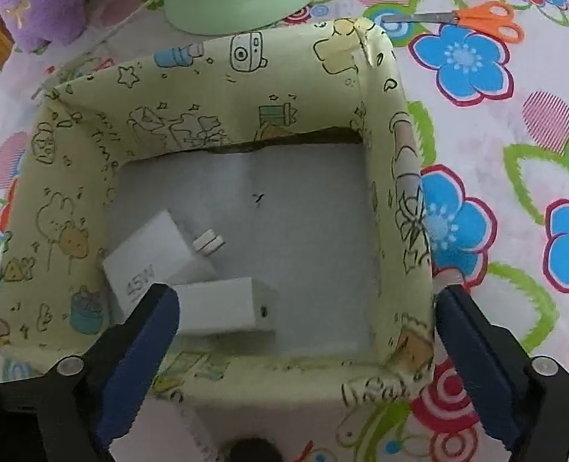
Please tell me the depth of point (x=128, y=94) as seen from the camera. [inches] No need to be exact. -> 7
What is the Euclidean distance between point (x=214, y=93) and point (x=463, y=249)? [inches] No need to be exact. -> 7
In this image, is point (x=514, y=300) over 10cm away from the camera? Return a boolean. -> True
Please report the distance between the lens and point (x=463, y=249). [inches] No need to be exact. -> 8
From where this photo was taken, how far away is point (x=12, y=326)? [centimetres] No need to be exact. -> 15
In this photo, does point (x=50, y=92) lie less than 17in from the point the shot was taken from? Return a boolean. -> True
